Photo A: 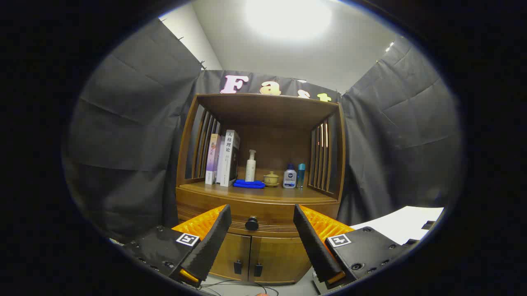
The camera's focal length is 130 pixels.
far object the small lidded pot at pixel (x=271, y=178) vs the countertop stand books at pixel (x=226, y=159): The small lidded pot
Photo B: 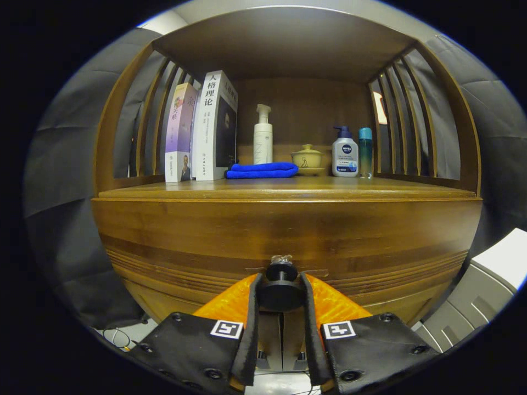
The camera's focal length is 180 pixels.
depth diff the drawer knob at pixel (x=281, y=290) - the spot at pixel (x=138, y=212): -53 millimetres
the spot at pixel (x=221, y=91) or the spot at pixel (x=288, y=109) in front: The spot at pixel (x=221, y=91)
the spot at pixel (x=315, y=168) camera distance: 385 millimetres
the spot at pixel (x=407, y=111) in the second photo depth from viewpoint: 244 millimetres
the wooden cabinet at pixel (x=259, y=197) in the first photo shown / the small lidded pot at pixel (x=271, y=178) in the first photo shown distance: 231 millimetres
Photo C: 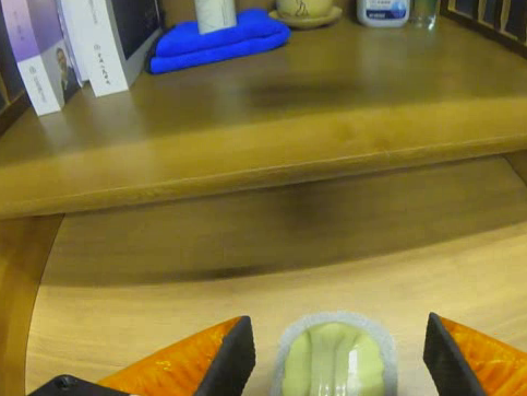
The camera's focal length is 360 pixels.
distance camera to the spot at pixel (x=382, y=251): 256 millimetres
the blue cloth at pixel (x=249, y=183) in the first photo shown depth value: 565 millimetres
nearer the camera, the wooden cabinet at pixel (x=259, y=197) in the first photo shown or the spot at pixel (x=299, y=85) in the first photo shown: The wooden cabinet at pixel (x=259, y=197) in the first photo shown
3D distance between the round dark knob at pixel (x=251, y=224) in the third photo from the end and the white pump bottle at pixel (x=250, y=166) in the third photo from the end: 355 millimetres
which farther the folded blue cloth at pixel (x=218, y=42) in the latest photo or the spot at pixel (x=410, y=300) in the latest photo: The folded blue cloth at pixel (x=218, y=42) in the latest photo
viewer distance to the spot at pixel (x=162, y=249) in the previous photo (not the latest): 163 millimetres
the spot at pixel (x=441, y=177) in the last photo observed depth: 298 millimetres
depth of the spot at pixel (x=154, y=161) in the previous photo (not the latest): 322 millimetres
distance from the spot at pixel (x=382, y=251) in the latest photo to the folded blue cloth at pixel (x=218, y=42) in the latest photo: 256 millimetres
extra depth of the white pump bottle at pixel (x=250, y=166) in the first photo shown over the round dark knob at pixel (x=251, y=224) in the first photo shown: 318 millimetres
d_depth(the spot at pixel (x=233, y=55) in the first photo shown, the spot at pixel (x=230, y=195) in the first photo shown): 1433 millimetres
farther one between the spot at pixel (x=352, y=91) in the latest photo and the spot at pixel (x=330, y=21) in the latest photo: The spot at pixel (x=330, y=21) in the latest photo
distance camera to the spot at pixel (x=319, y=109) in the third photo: 219 millimetres
